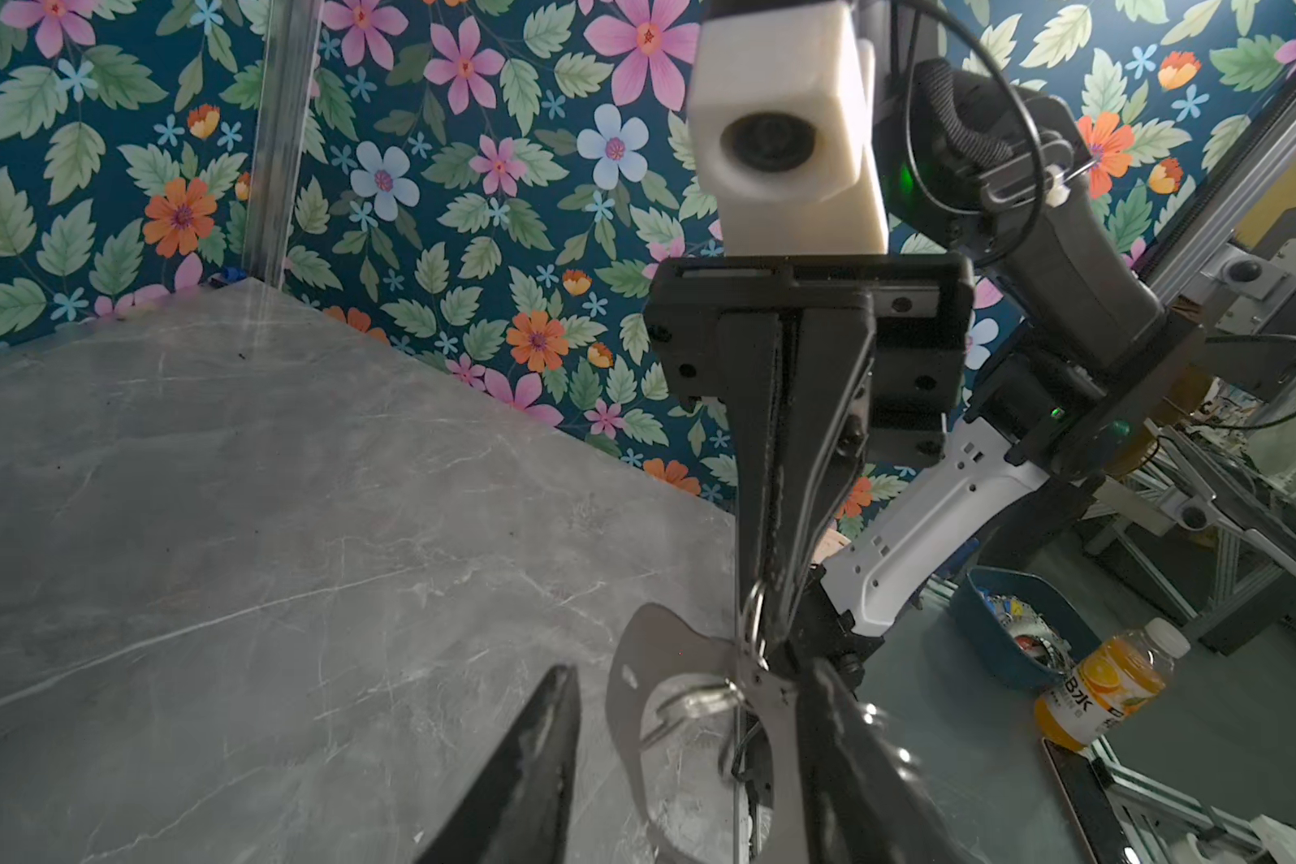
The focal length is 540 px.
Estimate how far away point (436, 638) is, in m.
0.45
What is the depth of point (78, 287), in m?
0.53
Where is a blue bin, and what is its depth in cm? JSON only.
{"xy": [1018, 672], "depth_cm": 73.1}
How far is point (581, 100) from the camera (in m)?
0.64
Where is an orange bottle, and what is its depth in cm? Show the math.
Location: (1121, 676)
Edge pixels: (1047, 737), (1177, 629)
Apparent size = sqrt((1177 - 1047)**2 + (737 - 629)**2) = 169 px
True size ~ 20.2 cm
Depth = focal length * true size / apparent size = 540 * 20.2 / 169 = 64.5 cm
